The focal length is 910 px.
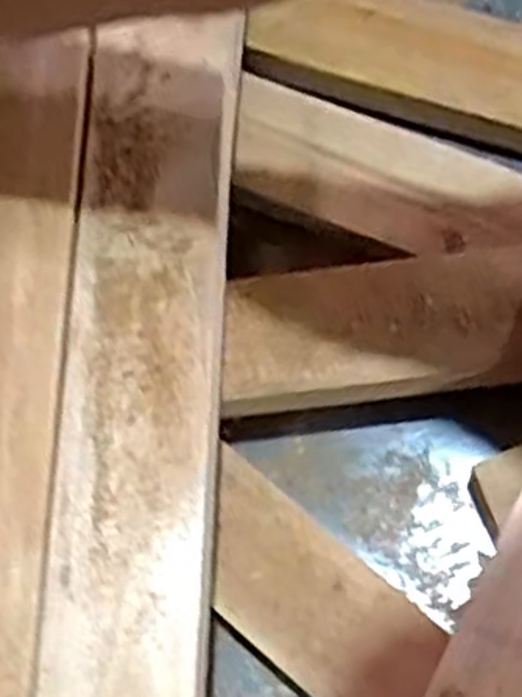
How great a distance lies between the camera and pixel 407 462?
427mm

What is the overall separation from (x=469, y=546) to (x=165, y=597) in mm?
145

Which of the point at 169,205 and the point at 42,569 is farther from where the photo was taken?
the point at 169,205

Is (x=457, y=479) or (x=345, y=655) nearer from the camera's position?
(x=345, y=655)

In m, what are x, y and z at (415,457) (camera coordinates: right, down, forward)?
(0.073, 0.051, 0.427)

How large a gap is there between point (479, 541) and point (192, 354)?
15.3 cm

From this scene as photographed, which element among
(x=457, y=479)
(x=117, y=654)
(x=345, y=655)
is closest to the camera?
(x=117, y=654)

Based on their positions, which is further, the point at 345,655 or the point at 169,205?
the point at 169,205

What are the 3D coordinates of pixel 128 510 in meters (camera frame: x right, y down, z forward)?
(-0.051, 0.063, 0.359)

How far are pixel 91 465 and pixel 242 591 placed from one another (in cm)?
8.5

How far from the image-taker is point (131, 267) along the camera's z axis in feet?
1.342

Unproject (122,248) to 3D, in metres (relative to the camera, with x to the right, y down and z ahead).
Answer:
(-0.057, -0.040, 0.413)

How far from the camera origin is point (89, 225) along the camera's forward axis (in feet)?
1.382

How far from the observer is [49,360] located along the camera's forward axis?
395 mm

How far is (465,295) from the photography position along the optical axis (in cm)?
41.8

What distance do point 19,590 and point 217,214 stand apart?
0.177m

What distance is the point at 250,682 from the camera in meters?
0.394

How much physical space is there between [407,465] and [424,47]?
0.221m

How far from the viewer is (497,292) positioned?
41.7 centimetres

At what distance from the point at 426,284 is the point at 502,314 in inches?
1.50

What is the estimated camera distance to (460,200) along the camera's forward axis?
0.459 m

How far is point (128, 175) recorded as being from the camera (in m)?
0.424

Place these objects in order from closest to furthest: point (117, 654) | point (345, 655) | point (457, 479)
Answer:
point (117, 654) < point (345, 655) < point (457, 479)
